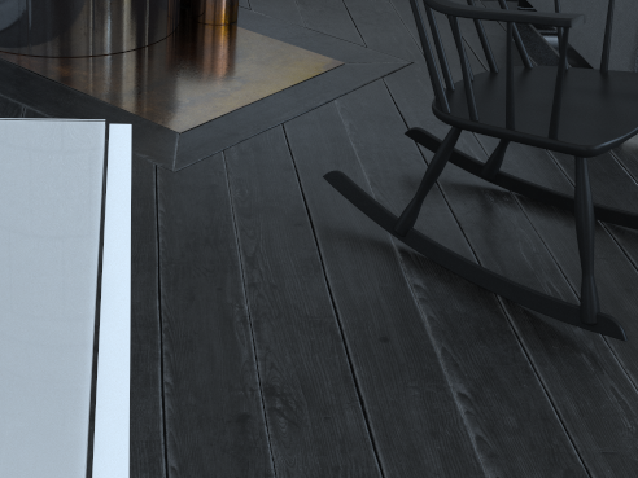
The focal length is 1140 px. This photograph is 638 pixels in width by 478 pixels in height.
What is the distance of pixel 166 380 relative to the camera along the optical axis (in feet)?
6.75

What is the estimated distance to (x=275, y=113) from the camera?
10.2 feet

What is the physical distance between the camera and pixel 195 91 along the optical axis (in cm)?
320

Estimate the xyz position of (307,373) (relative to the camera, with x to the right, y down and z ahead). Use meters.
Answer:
(-0.02, 0.24, 2.11)

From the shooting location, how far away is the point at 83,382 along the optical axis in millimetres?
9698

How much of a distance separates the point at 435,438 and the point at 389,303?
1.34 ft

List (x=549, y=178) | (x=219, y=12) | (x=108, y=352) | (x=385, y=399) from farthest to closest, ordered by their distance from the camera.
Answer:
(x=219, y=12) → (x=549, y=178) → (x=385, y=399) → (x=108, y=352)

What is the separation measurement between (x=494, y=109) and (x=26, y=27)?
157 cm

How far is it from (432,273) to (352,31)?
4.95ft

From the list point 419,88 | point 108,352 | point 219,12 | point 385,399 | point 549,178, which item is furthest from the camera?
point 219,12

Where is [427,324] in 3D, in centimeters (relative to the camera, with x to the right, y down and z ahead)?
(21, 16, 229)

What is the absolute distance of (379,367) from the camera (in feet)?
7.05

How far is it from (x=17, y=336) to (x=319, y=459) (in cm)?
825

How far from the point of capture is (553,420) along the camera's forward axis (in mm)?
2062

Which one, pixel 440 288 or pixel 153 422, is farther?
pixel 440 288

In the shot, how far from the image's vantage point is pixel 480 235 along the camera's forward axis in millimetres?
2616

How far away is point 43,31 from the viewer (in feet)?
10.8

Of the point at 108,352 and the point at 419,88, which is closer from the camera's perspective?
the point at 108,352

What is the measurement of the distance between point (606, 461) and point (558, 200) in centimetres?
91

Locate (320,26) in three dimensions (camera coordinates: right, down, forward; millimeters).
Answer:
(7, -710, 3772)

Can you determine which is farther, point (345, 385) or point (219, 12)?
point (219, 12)

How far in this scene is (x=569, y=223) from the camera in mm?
2702

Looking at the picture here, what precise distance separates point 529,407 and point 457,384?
134mm
